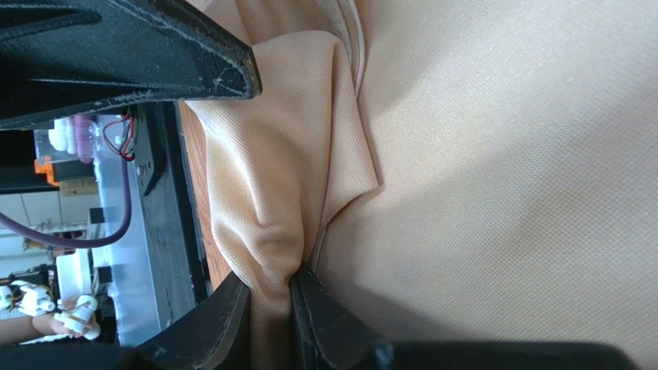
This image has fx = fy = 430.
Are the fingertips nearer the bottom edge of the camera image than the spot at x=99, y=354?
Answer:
no
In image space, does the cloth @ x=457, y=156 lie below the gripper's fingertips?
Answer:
no
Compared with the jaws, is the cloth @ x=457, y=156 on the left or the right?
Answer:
right
